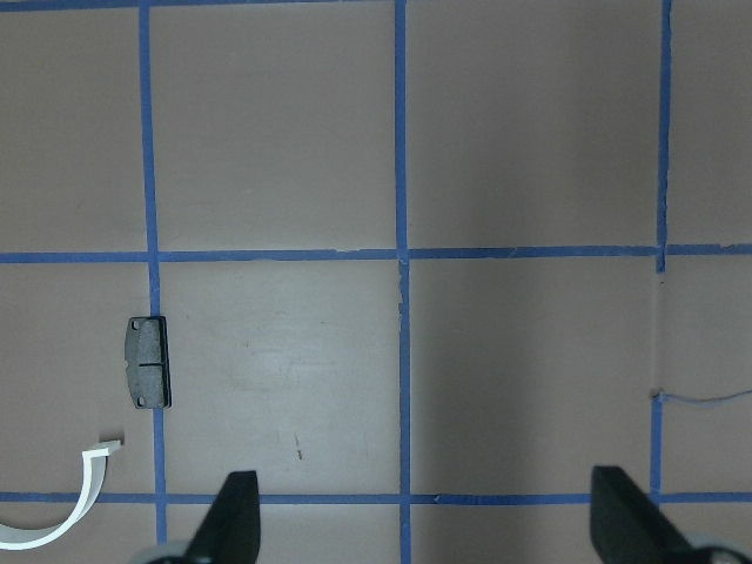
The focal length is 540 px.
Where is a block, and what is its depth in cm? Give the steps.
Pixel: (147, 362)
Edge pixels: (145, 316), (149, 409)
Size in the image = √((149 − 145)² + (409 − 316)²) = 93 px
True size ≈ 9.0 cm
Depth = focal length × true size ÷ size in the image = 540 × 9.0 ÷ 93 = 52.3 cm
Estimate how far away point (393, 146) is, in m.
0.513
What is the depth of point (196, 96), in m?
0.514
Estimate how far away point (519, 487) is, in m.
0.530
